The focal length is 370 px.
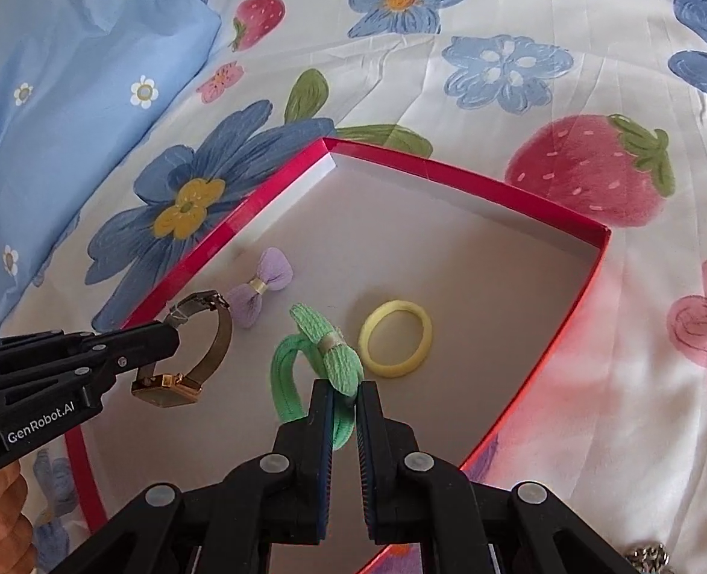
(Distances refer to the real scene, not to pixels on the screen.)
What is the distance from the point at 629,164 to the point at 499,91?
0.129 metres

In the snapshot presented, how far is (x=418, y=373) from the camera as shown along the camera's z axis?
6.46 inches

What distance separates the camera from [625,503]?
96 millimetres

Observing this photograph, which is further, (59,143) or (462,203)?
(59,143)

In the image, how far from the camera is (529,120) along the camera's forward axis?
0.234 metres

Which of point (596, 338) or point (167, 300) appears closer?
point (596, 338)

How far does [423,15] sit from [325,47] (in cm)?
11.6

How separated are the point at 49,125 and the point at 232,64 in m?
0.297

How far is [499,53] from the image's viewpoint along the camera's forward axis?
25.4 cm

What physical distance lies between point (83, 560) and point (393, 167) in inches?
9.69

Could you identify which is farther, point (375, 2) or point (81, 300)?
point (375, 2)

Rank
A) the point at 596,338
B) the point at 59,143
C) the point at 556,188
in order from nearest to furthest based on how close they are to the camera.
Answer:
1. the point at 596,338
2. the point at 556,188
3. the point at 59,143

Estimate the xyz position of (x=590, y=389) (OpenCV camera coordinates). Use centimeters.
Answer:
(10.1, 4.3, 13.0)

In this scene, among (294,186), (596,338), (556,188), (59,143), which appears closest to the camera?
(596,338)

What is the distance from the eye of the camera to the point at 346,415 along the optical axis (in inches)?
4.81

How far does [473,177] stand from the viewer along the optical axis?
0.191m

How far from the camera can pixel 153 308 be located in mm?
231

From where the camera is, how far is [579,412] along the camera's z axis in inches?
4.98

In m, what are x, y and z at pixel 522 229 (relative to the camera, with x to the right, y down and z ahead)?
(0.090, -0.031, 0.182)

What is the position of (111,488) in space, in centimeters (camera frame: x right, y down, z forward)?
(-15.7, 13.1, 17.7)

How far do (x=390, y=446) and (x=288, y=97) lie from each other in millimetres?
368

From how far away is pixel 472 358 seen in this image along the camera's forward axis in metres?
0.159

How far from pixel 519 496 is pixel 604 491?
84 millimetres
